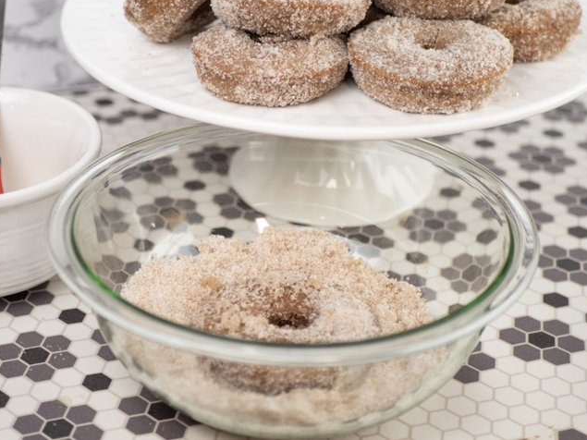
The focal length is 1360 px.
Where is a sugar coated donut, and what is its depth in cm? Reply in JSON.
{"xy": [288, 6], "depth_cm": 66.7}
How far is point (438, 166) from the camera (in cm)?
67.2
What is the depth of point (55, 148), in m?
0.74
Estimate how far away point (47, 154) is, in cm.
74.3
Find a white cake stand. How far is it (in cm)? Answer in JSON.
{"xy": [334, 113], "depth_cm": 65.5}
